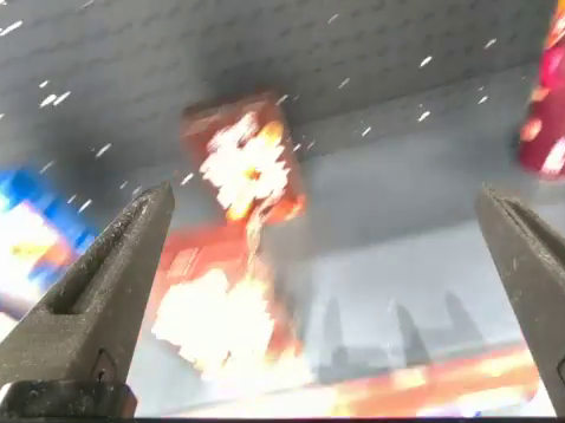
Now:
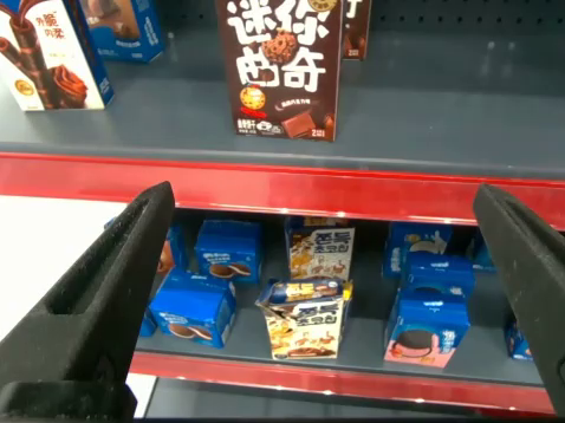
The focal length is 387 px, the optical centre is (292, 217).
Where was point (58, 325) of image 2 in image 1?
on the gripper
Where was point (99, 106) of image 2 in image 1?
hidden
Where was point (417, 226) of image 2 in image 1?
hidden
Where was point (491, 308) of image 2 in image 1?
hidden
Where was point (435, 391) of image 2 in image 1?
out of view
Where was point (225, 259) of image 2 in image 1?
hidden
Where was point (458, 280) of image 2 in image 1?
hidden
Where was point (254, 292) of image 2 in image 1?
hidden
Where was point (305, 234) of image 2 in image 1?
hidden
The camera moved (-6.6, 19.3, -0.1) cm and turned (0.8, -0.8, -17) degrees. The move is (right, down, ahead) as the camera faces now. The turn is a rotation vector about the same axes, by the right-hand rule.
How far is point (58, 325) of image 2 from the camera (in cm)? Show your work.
Match in image 1: it moves with the camera, so can't triangulate
Estimated depth ≈ 7.5 cm
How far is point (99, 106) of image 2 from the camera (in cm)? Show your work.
Match in image 1: hidden, so can't triangulate
Estimated depth ≈ 37.7 cm
